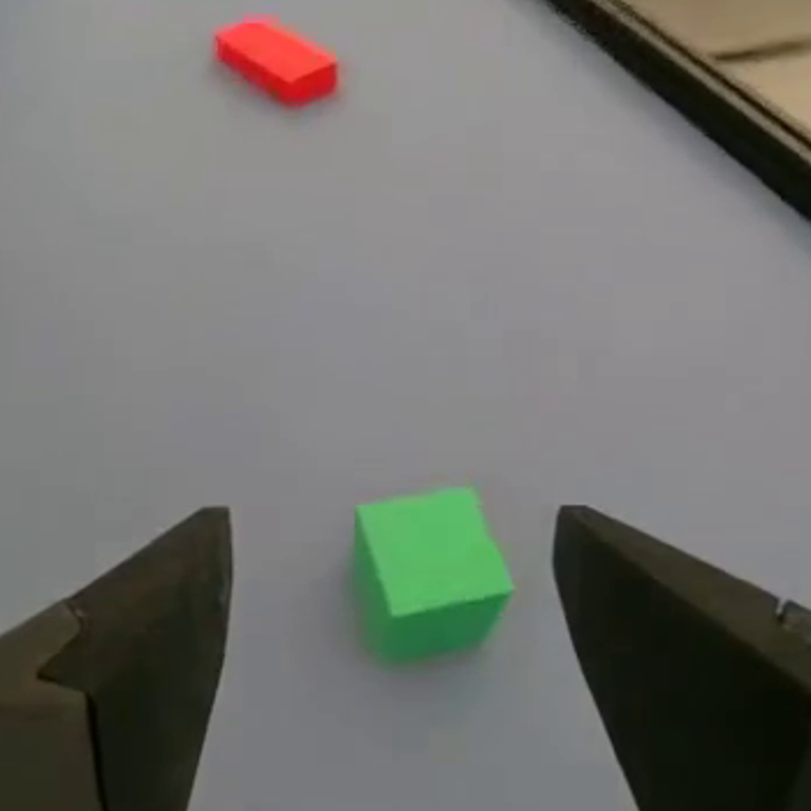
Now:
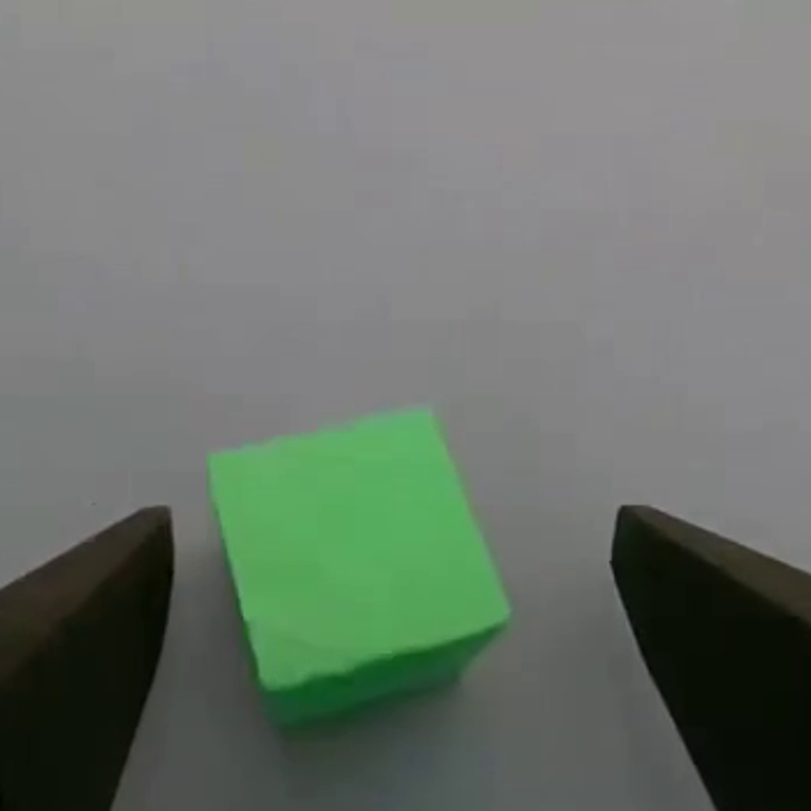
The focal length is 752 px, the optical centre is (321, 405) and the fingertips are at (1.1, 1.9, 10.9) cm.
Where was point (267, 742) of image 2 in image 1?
[373, 667]
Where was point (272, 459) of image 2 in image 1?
[393, 504]
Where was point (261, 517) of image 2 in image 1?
[389, 532]
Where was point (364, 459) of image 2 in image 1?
[439, 506]
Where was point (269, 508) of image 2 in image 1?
[393, 528]
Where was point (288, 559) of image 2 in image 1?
[402, 553]
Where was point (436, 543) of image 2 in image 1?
[476, 549]
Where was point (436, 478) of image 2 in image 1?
[476, 517]
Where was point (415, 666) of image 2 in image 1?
[464, 616]
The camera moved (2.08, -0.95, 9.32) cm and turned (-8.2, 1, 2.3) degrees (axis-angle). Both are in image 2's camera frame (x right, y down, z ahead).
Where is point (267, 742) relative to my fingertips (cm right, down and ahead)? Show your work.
Same point in image 1: (373, 667)
Lens distortion: small
Corrected for the turn = (373, 667) rotated by (8.2, -1, -2.3) degrees = (366, 549)
Shift in y = 549 - 742 = -193 px
Pixels from centre = 549 - 405 = 144 px
Depth = (focal length * move down - pixels from centre * move ahead) / shift = (752 * (-0.95) - 144 * 9.32) / (-193) = (-714.4 - 1342.08) / (-193) = -2056.48 / (-193) = 10.7 cm
Right of the camera = (x - centre x) * depth / focal length = (267 - 321) * 10.7 / 752 = -0.8 cm
Down from the camera = (y - centre y) * depth / focal length = (742 - 405) * 10.7 / 752 = 4.8 cm
From the fingertips = (right, down, depth) - fingertips = (-0.8, 4.8, 10.7) - (1.1, 1.9, 10.9) = (-1.9, 2.9, -0.2) cm
Between the fingers? no
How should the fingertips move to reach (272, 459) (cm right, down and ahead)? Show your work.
Same point in image 1: (393, 504)
Lens distortion: small
Corrected for the turn = (393, 504) rotated by (8.2, -1, -2.3) degrees = (381, 393)
Shift in x = 381 - 272 = 109 px
Pixels from centre = 381 - 321 = 60 px
Depth = (focal length * move right - pixels from centre * move ahead) / shift = (752 * 2.08 - 60 * 9.32) / 109 = (1564.16 - 559.2) / 109 = 1004.96 / 109 = 9.2 cm
Right of the camera = (x - centre x) * depth / focal length = (272 - 321) * 9.2 / 752 = -0.6 cm
Down from the camera = (y - centre y) * depth / focal length = (459 - 405) * 9.2 / 752 = 0.7 cm
From the fingertips = (right, down, depth) - fingertips = (-0.6, 0.7, 9.2) - (1.1, 1.9, 10.9) = (-1.7, -1.2, -1.7) cm
Between the fingers? maybe
